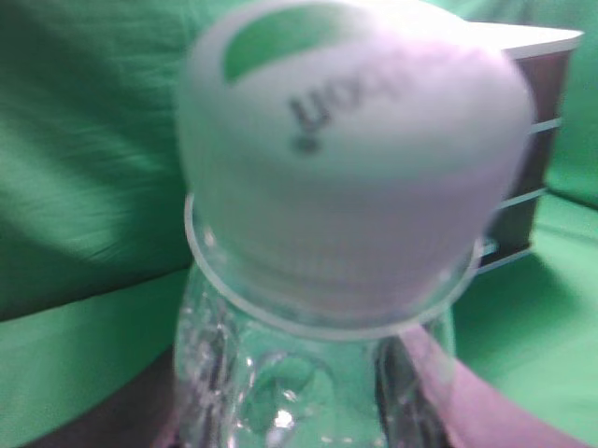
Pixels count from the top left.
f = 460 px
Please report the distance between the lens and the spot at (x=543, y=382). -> approx. 457 millimeters
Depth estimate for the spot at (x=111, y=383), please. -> approx. 494 millimeters
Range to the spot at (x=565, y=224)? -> approx. 731 millimeters
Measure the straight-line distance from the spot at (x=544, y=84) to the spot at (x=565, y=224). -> approx. 293 millimeters
